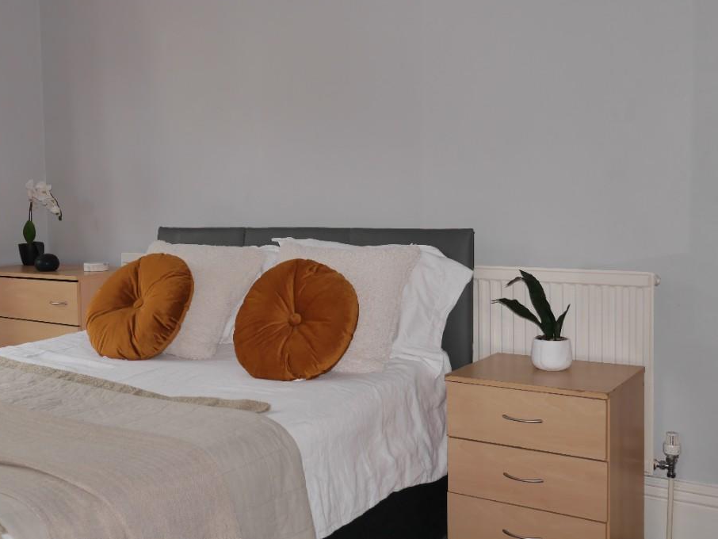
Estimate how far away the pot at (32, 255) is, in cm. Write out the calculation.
Edges: (18, 252), (44, 252)
Physical span ≈ 11.8 cm
Span in the image = 44 - 18 = 26 px
Focal length ≈ 890 px
Depth = focal length × physical span / span in the image = 890 × 11.8 / 26 = 403.9 cm
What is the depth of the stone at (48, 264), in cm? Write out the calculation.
Edges: (34, 263), (60, 263)
Physical span ≈ 10.6 cm
Span in the image = 60 - 34 = 26 px
Depth = focal length × physical span / span in the image = 890 × 10.6 / 26 = 362.8 cm
